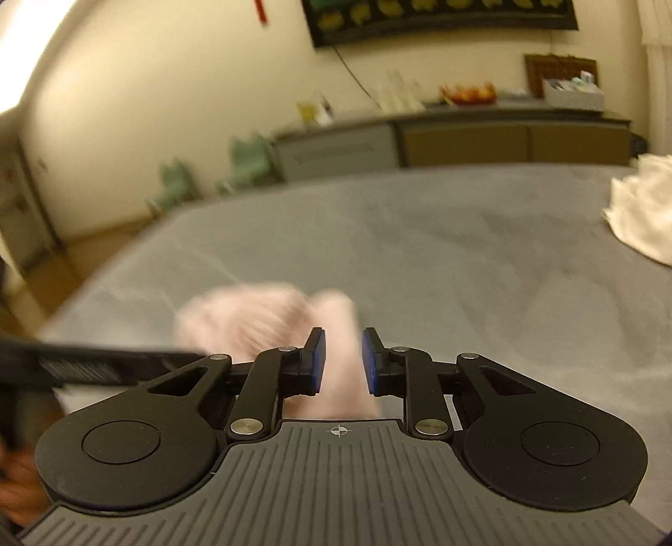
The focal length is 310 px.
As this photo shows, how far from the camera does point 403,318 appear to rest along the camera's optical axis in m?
0.219

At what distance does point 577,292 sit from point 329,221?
11.39 inches

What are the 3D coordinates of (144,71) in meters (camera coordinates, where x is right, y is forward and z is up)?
(-1.461, 1.587, 1.469)

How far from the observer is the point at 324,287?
0.274 m

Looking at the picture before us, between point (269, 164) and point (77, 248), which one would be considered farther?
point (77, 248)

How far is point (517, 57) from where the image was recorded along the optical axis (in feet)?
3.576

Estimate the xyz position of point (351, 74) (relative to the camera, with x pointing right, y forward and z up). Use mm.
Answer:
(41, 1410, 1037)

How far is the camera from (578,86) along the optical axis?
0.844 metres

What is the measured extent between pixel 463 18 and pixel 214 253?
58.32 inches

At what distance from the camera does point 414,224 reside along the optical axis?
0.329 metres

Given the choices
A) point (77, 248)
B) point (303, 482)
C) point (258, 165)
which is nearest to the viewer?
point (303, 482)

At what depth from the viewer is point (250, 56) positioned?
4.783ft

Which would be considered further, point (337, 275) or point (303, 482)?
point (337, 275)

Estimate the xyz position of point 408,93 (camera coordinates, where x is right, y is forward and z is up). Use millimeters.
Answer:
(286, 1216, 798)

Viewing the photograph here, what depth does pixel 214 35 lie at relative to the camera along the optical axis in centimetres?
140.0

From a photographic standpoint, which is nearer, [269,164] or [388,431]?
[388,431]

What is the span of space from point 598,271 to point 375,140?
1234mm

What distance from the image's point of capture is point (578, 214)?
27.0cm

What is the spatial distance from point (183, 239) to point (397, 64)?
1403mm

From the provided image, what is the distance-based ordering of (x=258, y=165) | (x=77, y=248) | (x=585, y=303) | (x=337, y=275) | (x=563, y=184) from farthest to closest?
(x=77, y=248) > (x=258, y=165) > (x=563, y=184) > (x=337, y=275) > (x=585, y=303)

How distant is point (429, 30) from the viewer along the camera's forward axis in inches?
45.34

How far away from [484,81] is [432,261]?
4.836ft

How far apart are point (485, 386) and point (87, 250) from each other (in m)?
3.679
